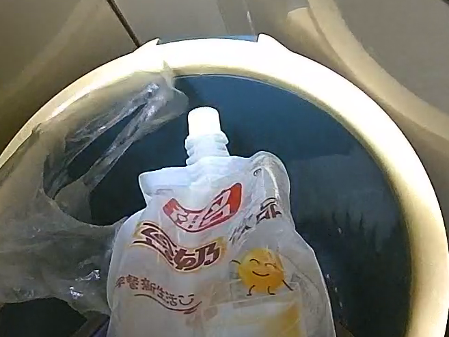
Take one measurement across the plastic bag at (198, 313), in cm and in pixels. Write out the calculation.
Actual span ≈ 6.0 cm
Edges: (112, 315), (330, 312)
Span in pixels = √((330 − 112)² + (315 − 312)²) = 218 px
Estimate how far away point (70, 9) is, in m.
0.278
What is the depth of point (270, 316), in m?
0.135
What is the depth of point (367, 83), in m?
0.268
